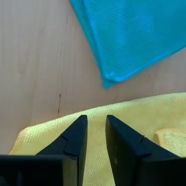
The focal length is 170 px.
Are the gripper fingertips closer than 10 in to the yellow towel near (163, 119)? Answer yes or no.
yes
